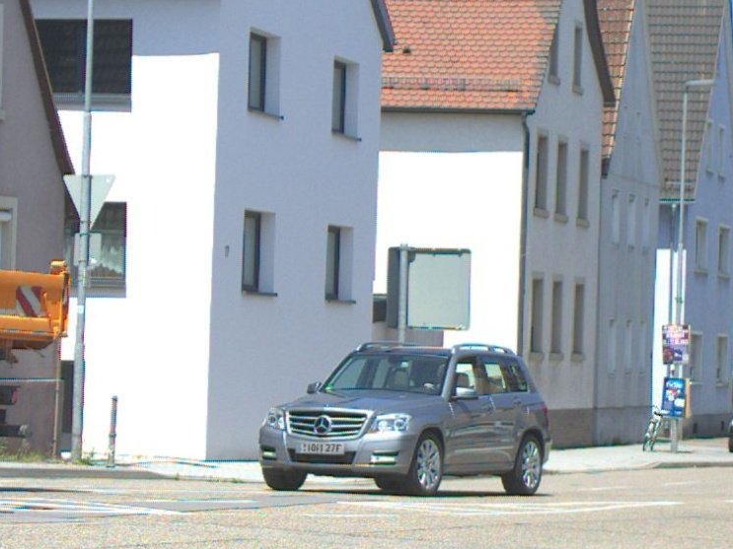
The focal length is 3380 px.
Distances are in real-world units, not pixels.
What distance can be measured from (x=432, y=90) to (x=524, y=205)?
9.62 feet

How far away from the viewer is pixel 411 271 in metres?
67.8

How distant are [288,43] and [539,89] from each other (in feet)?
53.4

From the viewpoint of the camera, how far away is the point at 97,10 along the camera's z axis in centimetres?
4919

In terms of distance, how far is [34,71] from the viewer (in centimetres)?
4248

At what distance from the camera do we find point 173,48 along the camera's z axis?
4885 centimetres

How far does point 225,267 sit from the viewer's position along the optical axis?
48.7 m

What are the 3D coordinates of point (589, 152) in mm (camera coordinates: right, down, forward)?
(4618, -2519, 70531)

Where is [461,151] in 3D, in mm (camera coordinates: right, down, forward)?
(1873, -2442, 67707)

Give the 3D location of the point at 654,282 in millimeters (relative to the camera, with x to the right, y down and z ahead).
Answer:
(6647, 186, 78561)

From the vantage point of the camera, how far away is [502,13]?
6923 centimetres

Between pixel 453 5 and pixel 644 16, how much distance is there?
1020 cm

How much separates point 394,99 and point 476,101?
11.1 meters

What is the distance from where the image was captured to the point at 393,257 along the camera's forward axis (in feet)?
187

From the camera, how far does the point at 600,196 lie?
7173cm

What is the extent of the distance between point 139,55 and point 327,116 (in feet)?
12.7

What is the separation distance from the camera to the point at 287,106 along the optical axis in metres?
50.3
